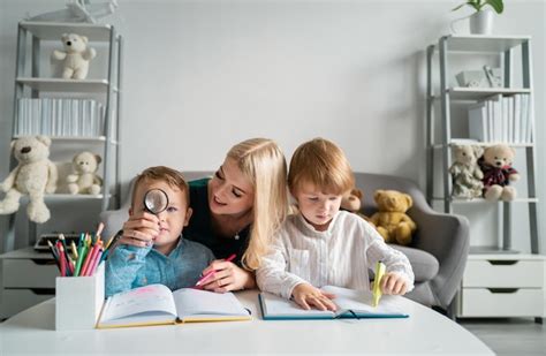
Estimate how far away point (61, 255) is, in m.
0.830
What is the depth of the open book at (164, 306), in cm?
85.7
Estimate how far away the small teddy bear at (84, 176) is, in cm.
270.7
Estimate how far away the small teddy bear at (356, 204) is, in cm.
257.2
